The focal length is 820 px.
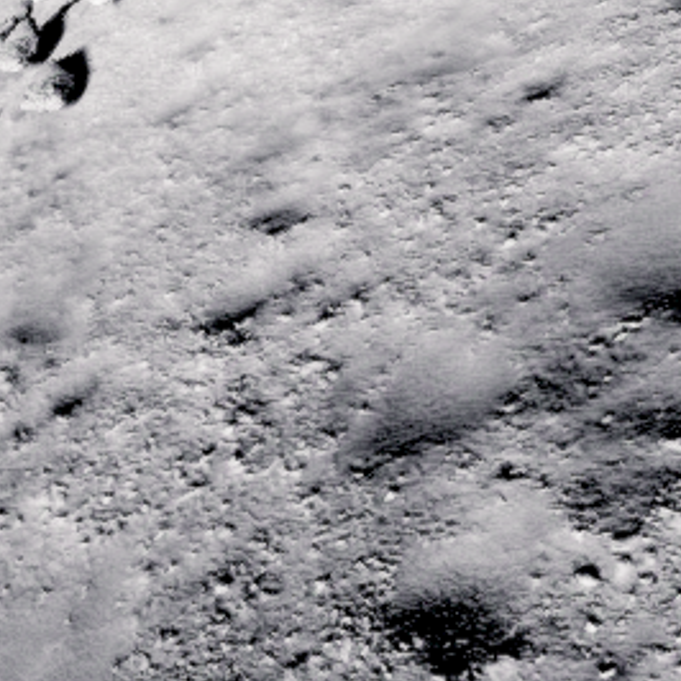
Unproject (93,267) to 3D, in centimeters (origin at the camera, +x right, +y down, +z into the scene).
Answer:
(-211, -67, 782)

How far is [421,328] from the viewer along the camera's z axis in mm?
4890

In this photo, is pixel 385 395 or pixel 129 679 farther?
pixel 385 395

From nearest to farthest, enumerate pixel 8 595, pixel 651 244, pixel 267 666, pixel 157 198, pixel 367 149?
pixel 267 666
pixel 651 244
pixel 8 595
pixel 367 149
pixel 157 198

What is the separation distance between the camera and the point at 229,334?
5.94 m

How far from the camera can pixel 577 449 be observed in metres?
3.52

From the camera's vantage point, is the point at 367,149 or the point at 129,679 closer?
the point at 129,679

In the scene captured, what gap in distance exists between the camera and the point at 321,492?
14.2 feet

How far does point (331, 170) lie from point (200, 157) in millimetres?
2000

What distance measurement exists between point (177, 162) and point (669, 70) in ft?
16.5

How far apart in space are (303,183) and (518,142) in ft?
6.58

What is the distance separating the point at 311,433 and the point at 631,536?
2.14m

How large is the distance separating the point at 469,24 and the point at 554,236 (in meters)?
3.35

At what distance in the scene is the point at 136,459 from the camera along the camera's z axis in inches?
218

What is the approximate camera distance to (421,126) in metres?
6.53

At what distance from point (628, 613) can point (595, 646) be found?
167 mm

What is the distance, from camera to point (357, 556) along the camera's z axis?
3.86 metres

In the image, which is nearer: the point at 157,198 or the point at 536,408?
the point at 536,408

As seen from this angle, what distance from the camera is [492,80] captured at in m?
6.37

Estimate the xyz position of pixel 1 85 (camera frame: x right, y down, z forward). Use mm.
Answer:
(-4677, -3654, 12687)

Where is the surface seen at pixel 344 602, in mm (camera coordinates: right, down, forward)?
(42, 1149, 3704)

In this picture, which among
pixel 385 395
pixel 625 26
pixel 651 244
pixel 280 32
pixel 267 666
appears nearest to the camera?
pixel 267 666

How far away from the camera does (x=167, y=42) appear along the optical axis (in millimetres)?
10500
